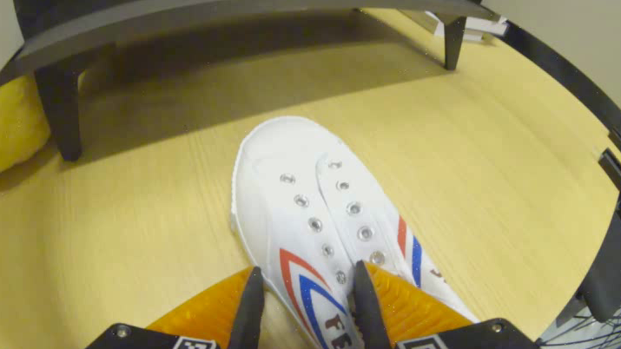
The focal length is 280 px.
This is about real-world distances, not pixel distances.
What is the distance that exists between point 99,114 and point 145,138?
7.9cm

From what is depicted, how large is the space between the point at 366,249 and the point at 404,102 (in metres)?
0.185

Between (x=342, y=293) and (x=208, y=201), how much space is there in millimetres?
111

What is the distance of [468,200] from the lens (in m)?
0.202

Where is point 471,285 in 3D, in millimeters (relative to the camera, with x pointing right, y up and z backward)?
(115, -93, -161)

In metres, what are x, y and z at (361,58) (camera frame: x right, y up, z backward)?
(0.064, 0.160, -0.309)

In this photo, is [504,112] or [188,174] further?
[504,112]

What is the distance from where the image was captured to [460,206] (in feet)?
0.653

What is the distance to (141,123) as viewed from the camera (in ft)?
0.702

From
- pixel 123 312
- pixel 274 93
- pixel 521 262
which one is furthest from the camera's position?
pixel 274 93

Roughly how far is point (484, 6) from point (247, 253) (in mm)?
397

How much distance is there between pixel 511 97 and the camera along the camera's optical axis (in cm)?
31.2

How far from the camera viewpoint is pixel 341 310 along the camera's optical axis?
13.1 cm

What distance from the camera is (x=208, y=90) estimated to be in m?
0.246

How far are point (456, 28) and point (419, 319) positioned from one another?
1.185ft

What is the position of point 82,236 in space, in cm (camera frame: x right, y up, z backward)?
(-16.6, -5.8, -14.8)

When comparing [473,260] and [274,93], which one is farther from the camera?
[274,93]

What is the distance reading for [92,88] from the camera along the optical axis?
23.2cm

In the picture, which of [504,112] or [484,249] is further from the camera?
[504,112]

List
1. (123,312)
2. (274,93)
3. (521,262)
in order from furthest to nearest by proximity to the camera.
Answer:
(274,93)
(521,262)
(123,312)

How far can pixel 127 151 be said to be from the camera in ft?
0.640

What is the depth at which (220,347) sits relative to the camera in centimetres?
7.3

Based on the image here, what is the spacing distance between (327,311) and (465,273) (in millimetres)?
107
